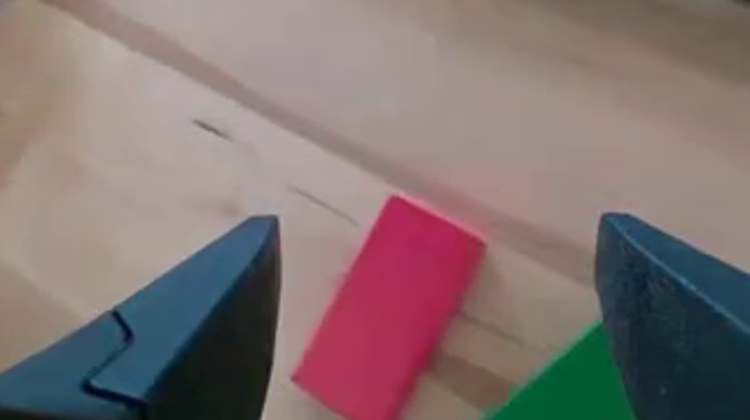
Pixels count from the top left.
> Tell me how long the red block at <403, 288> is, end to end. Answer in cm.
6.0 centimetres
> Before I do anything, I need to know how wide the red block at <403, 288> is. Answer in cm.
3.2 centimetres
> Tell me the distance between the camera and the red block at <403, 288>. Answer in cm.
21.4 centimetres
